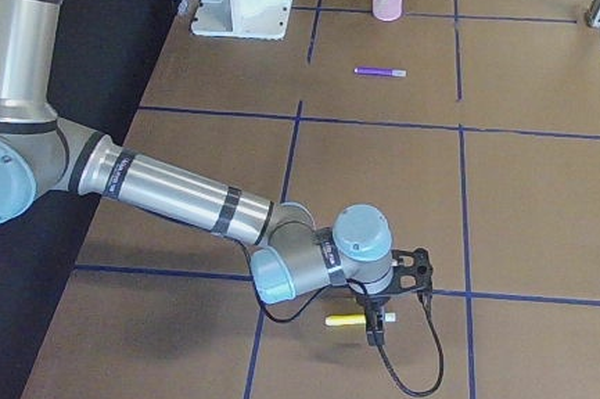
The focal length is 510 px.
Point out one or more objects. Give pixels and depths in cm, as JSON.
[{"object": "purple highlighter pen", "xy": [394, 72], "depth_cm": 133.6}, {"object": "pink mesh pen holder", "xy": [388, 7], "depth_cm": 143.9}]
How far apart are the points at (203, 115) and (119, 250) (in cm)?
36.7
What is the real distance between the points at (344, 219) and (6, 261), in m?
0.722
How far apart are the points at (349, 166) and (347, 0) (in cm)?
57.5
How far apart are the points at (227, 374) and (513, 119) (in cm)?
84.0
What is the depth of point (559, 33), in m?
1.429
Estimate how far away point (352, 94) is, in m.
1.302
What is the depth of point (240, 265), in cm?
103.8
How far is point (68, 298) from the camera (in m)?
1.001
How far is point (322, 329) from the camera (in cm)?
97.1
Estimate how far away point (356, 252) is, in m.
0.676
